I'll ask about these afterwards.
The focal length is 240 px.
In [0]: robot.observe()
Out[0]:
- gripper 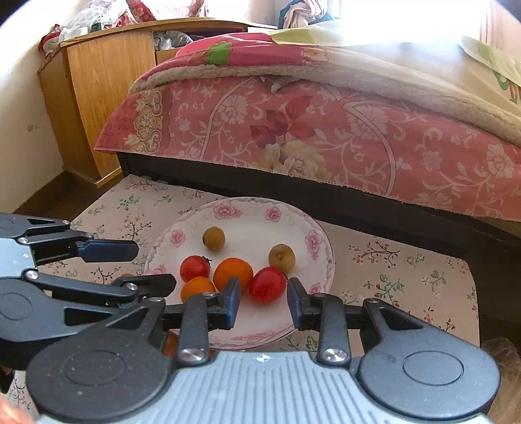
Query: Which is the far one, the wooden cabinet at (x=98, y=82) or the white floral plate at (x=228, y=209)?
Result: The wooden cabinet, it's more distant.
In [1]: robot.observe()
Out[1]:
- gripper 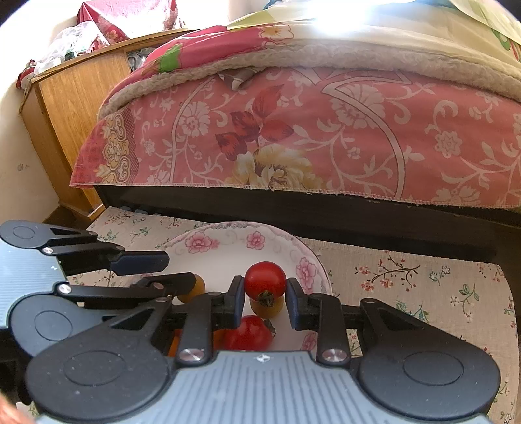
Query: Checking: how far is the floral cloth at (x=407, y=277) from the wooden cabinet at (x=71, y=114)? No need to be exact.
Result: Just about 88 cm.
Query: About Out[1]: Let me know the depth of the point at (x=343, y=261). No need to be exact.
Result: 21 cm, roughly.
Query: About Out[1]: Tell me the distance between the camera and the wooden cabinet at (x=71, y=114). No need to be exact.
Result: I'd estimate 52 cm.
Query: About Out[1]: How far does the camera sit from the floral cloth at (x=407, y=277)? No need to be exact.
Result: I'd estimate 18 cm.
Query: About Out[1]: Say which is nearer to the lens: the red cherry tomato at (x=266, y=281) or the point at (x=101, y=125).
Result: Pretty sure it's the red cherry tomato at (x=266, y=281).
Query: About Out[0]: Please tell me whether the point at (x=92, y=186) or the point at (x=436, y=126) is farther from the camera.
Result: The point at (x=92, y=186), I'd say.
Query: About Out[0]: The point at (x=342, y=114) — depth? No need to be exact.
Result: Around 23 cm.
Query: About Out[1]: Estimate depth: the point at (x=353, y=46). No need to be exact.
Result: Roughly 14 cm from the viewpoint.
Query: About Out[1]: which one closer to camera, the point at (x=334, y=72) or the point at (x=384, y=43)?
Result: The point at (x=384, y=43) is closest.
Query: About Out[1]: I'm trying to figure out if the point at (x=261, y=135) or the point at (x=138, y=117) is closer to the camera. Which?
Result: The point at (x=261, y=135), by the look of it.
